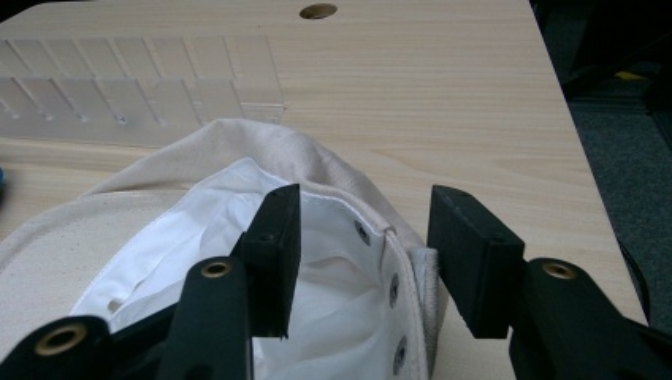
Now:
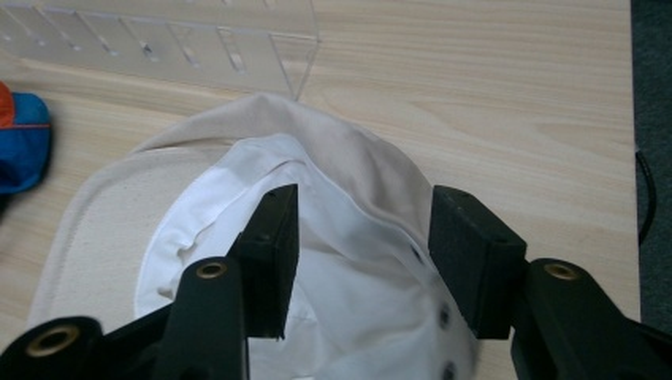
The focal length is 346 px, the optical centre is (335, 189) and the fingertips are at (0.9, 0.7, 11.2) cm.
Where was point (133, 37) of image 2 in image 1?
[104, 99]
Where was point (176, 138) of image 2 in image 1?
[129, 181]
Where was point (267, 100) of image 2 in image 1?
[224, 124]
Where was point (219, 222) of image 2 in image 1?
[158, 272]
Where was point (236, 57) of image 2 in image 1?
[199, 104]
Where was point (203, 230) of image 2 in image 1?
[143, 281]
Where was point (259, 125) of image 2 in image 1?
[217, 157]
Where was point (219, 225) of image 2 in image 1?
[158, 275]
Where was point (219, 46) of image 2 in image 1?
[184, 98]
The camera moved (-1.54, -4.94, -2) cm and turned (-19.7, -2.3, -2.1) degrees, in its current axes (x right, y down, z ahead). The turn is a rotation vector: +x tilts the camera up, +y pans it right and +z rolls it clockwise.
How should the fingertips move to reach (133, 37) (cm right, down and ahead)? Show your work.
In image 1: (104, 99)
Lens distortion: small
Corrected for the turn = (104, 99) rotated by (19.7, 2.3, 2.1) degrees = (92, -52)
Disparity in y = -52 - 37 = -89 px
Pixels from centre = -52 - 189 = -241 px
Depth = (focal length * move down - pixels from centre * move ahead) / disparity = (346 * (-4.94) - (-241) * (-2)) / (-89) = (-1709.24 - 482) / (-89) = -2191.24 / (-89) = 24.6 cm
Right of the camera ~ -14.5 cm
Down from the camera ~ -11.0 cm
Offset = (right, down, depth) - fingertips = (-14.5, -11.0, 24.6) - (0.9, 0.7, 11.2) = (-15.4, -11.7, 13.4) cm
Between the fingers? no
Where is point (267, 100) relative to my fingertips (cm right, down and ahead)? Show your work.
In image 1: (224, 124)
Lens distortion: small
Corrected for the turn = (224, 124) rotated by (19.7, 2.3, 2.1) degrees = (230, -16)
Disparity in y = -16 - 100 = -116 px
Pixels from centre = -16 - 189 = -205 px
Depth = (focal length * move down - pixels from centre * move ahead) / disparity = (346 * (-4.94) - (-205) * (-2)) / (-116) = (-1709.24 - 410) / (-116) = -2119.24 / (-116) = 18.3 cm
Right of the camera = (x - centre x) * depth / focal length = (267 - 335) * 18.3 / 346 = -3.6 cm
Down from the camera = (y - centre y) * depth / focal length = (100 - 189) * 18.3 / 346 = -4.7 cm
Offset = (right, down, depth) - fingertips = (-3.6, -4.7, 18.3) - (0.9, 0.7, 11.2) = (-4.5, -5.4, 7.1) cm
Between the fingers? no
